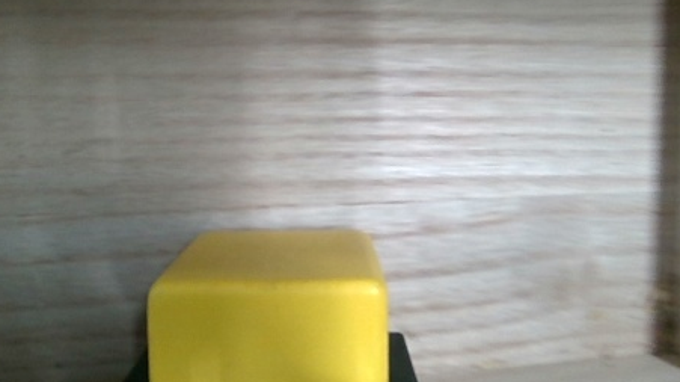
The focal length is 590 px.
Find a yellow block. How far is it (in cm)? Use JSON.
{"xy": [269, 319], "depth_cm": 12.0}
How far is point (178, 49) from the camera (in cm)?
16.4
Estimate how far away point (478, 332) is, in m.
0.181
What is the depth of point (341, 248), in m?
0.150
